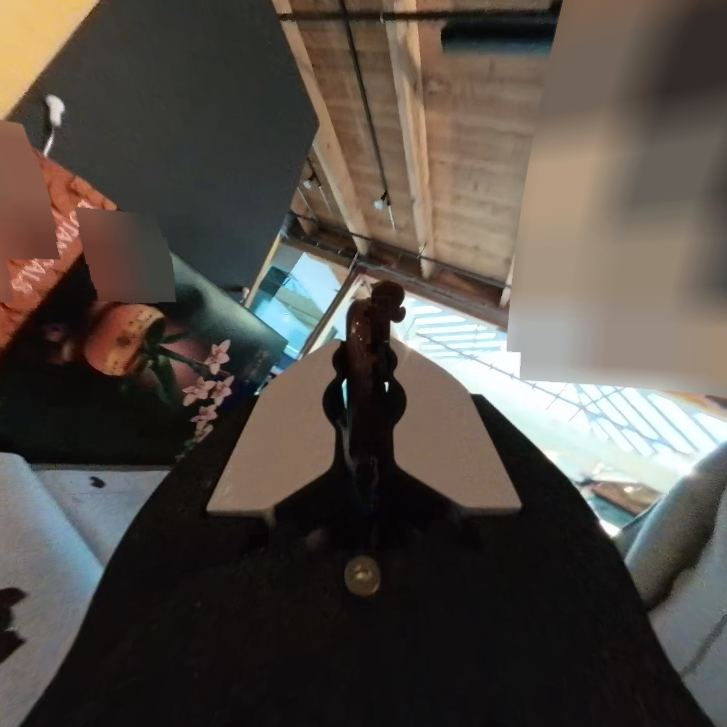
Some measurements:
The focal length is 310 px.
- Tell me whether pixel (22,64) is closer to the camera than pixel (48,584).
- No.
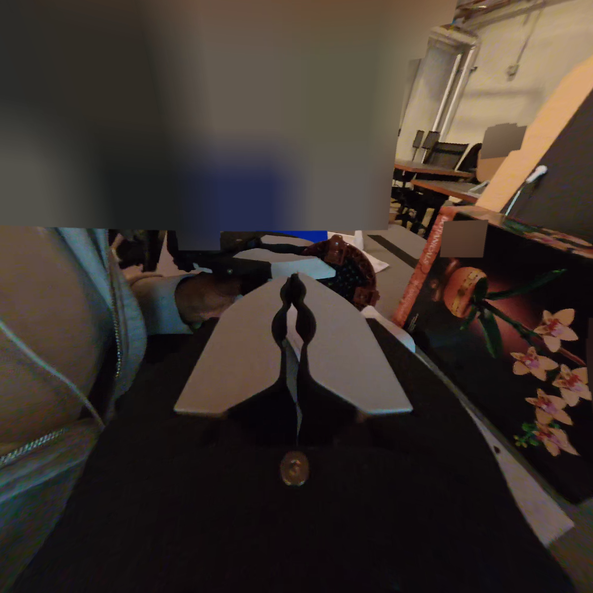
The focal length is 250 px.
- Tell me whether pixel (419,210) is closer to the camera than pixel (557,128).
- No.
